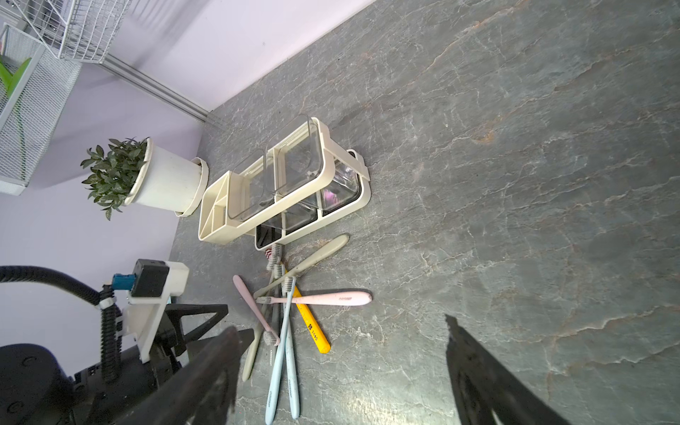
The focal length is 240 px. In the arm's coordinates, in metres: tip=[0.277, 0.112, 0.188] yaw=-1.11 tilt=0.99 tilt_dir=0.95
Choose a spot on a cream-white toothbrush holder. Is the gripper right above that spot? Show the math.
Cream-white toothbrush holder: pixel (282, 191)
Where the gripper would land: (451, 320)
Gap right in the image ≈ -0.143 m
Gap up in the image ≈ 0.128 m
Image right, in the arm's axes = (cos(yaw), sin(yaw)) = (cos(-1.11), sin(-1.11)) = (0.445, -0.896)
Image up, in the arm's axes = (-sin(yaw), cos(yaw)) = (0.896, 0.445)
Move = gap right · image right + gap up · image up = -0.143 · (0.445, -0.896) + 0.128 · (0.896, 0.445) = (0.051, 0.185) m
New position = tip + move = (0.277, 0.112) + (0.051, 0.185) = (0.328, 0.297) m
Length of the move = √(0.051² + 0.185²) = 0.192 m
Lined up (within 0.02 m)? 0.192 ≥ 0.02, so no
